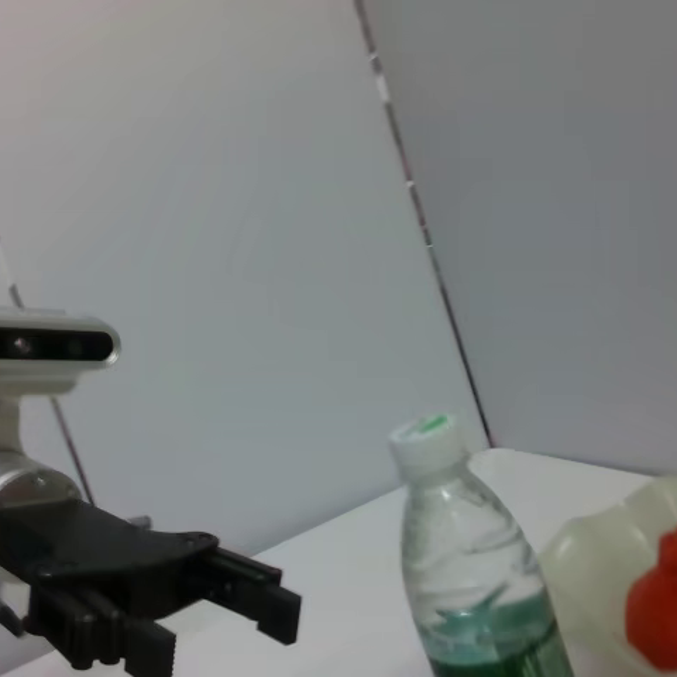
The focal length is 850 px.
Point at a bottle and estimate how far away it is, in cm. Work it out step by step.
Location: (476, 591)
Edges: (403, 576), (524, 539)
Apparent size = √((524 − 403)² + (576 − 539)²) = 127 px
Real size ≈ 5.5 cm
Depth = focal length × real size ÷ apparent size = 850 × 5.5 ÷ 127 = 36.8 cm
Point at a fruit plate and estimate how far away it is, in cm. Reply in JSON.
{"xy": [604, 550], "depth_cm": 52.1}
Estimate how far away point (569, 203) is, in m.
0.690
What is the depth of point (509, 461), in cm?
86.2
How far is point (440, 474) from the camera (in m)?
0.363
